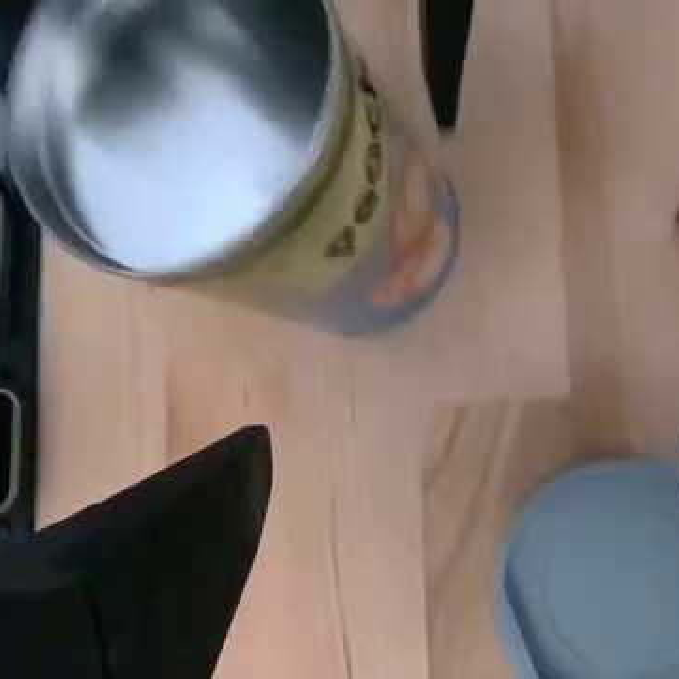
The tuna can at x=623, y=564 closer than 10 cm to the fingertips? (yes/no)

yes

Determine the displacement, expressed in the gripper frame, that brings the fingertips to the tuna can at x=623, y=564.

3.6 cm to the right, then 4.5 cm down, then 2.2 cm forward

